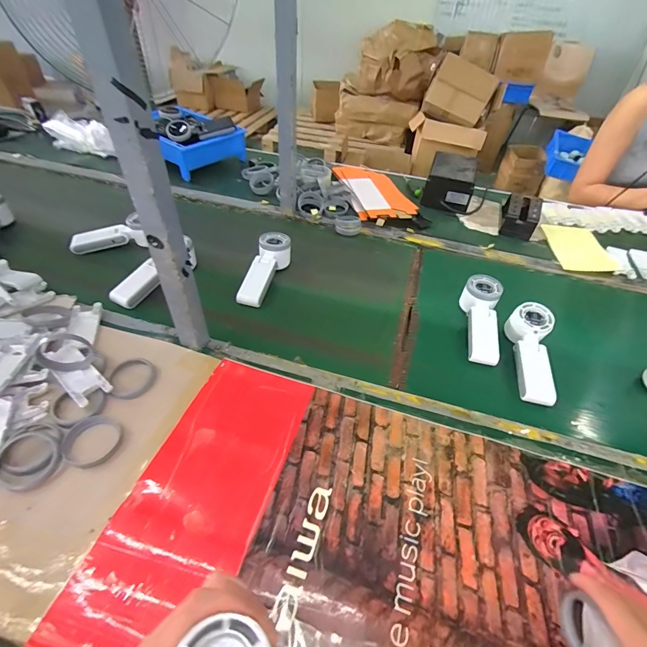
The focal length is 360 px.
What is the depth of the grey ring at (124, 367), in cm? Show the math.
Endpoints: (108, 377), (157, 377)
True size ≈ 6.4 cm
Size in the image = 157 − 108 = 49 px
Distance = focal length × true size / size in the image = 360 × 6.4 / 49 = 47.0 cm
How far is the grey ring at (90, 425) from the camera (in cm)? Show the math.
Endpoints: (61, 442), (122, 442)
True size ≈ 7.0 cm
Size in the image = 122 − 61 = 61 px
Distance = focal length × true size / size in the image = 360 × 7.0 / 61 = 41.3 cm
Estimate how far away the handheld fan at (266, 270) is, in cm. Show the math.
Endpoints: (281, 232), (251, 307)
True size ≈ 14.8 cm
Size in the image = √((281 − 251)² + (307 − 232)²) = 81 px
Distance = focal length × true size / size in the image = 360 × 14.8 / 81 = 65.8 cm
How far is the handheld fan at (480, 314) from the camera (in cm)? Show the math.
Endpoints: (482, 274), (478, 364)
True size ≈ 14.9 cm
Size in the image = √((482 − 478)² + (364 − 274)²) = 90 px
Distance = focal length × true size / size in the image = 360 × 14.9 / 90 = 59.6 cm
